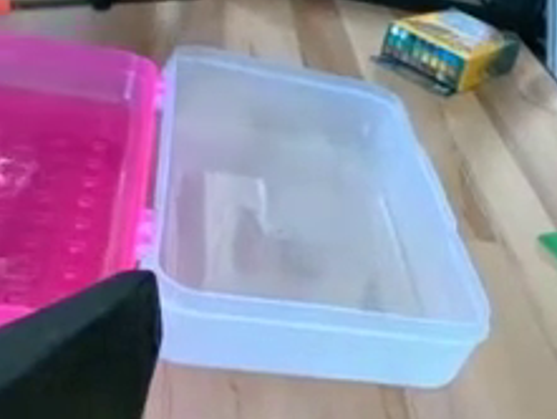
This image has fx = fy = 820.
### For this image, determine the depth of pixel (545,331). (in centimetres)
37.2

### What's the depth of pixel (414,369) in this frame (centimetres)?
31.7

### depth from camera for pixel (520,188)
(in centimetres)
49.1

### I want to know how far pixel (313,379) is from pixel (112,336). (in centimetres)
23.4

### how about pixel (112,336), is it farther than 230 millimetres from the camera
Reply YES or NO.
NO

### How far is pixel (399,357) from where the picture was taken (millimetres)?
309

